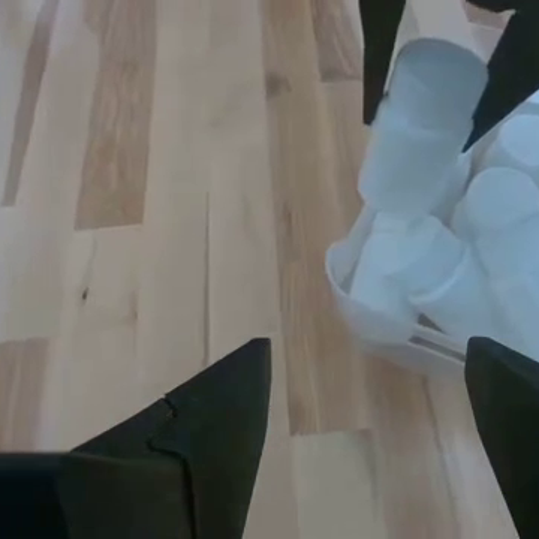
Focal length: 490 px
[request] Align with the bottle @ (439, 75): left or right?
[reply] Right.
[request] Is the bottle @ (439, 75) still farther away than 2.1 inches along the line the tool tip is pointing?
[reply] Yes.
